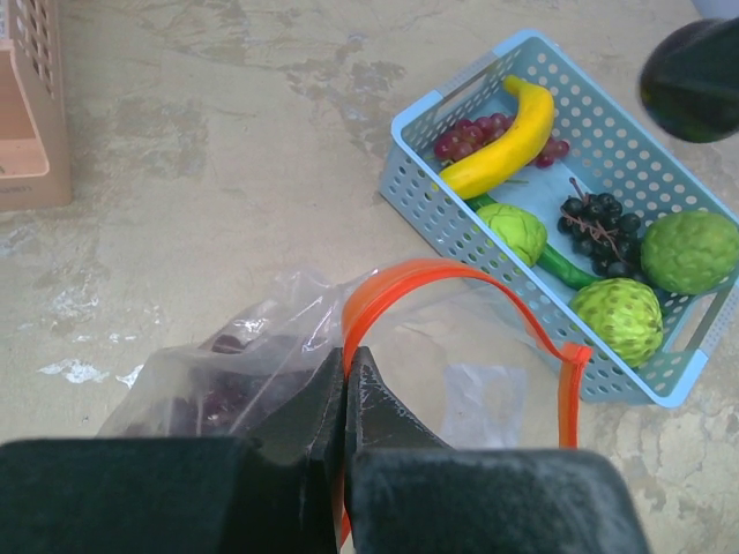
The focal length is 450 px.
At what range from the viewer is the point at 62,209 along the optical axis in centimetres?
33.9

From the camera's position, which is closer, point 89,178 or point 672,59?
point 672,59

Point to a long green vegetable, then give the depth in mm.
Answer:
(566, 263), 408 mm

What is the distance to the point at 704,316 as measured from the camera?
1.196 ft

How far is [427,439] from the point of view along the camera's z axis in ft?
0.261

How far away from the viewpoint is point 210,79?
16.18 inches

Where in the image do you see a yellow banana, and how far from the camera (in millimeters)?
(508, 143), 382 millimeters

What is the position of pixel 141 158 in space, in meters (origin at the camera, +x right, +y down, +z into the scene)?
(-0.193, -0.101, 0.368)

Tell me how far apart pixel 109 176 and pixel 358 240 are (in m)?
0.208

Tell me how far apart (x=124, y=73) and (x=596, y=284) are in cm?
44.9

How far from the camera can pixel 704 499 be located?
39.1cm

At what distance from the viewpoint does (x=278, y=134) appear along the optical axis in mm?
409

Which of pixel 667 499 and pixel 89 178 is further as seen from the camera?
pixel 667 499

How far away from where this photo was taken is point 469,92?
1.304 ft

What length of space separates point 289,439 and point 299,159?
14.12 inches

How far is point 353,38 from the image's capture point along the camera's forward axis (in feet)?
1.547

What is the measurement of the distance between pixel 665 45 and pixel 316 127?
279 mm

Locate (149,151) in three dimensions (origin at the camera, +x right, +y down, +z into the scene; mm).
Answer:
(-189, -108, 372)
